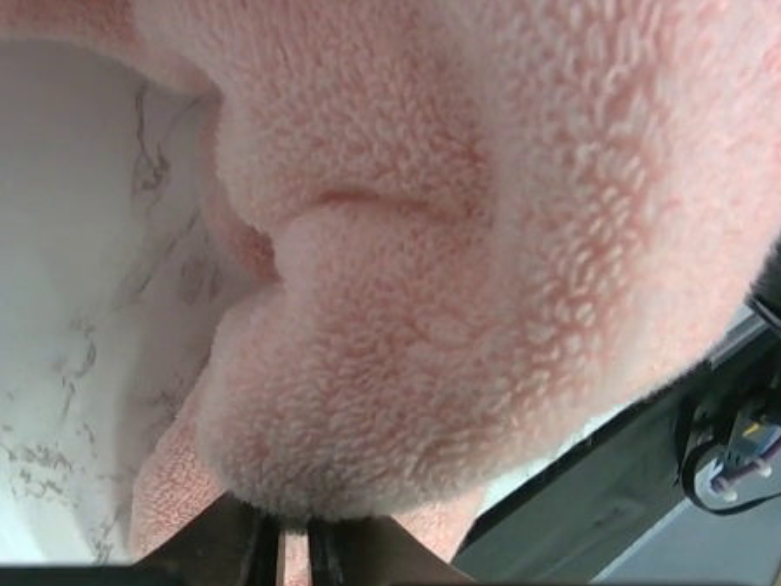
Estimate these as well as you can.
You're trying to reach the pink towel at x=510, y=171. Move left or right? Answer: Right
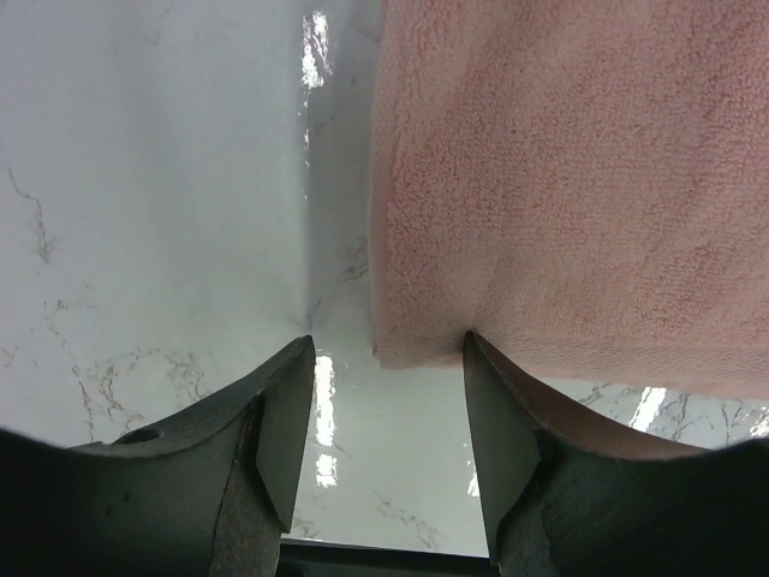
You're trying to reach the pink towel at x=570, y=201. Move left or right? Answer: Right
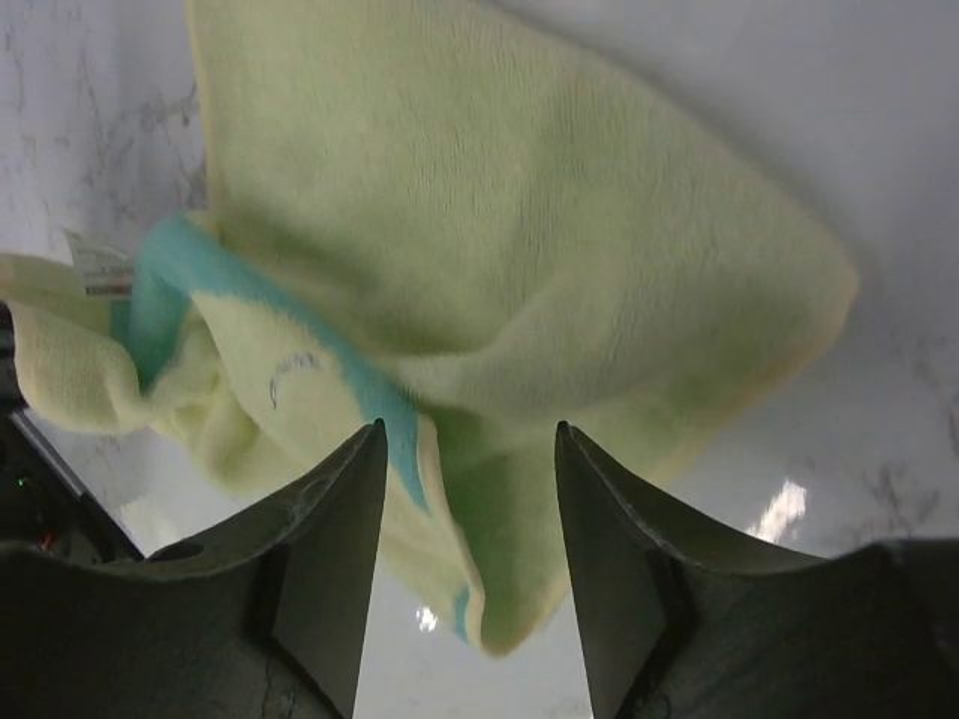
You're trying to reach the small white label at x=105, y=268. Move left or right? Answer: Left
